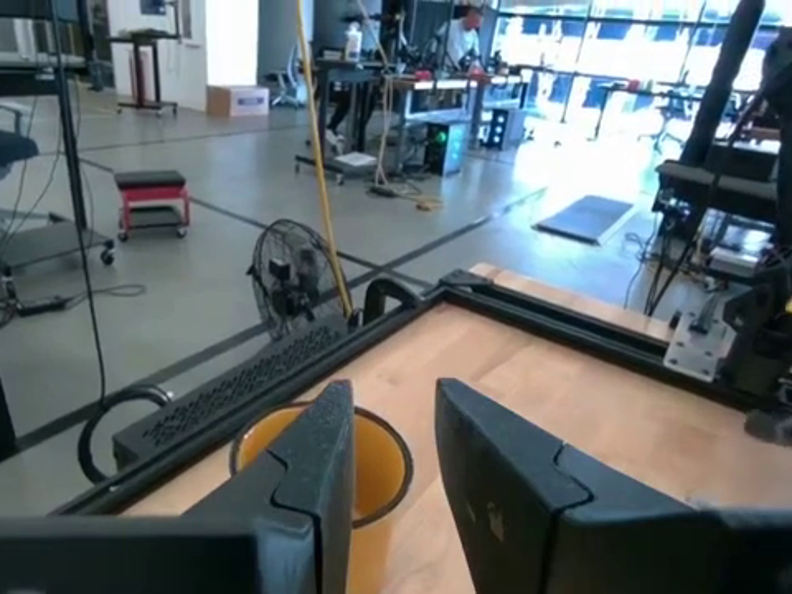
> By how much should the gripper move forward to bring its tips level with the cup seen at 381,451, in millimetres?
Roughly 210 millimetres.
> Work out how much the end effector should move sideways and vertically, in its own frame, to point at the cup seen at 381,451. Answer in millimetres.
Right 17 millimetres and down 164 millimetres.
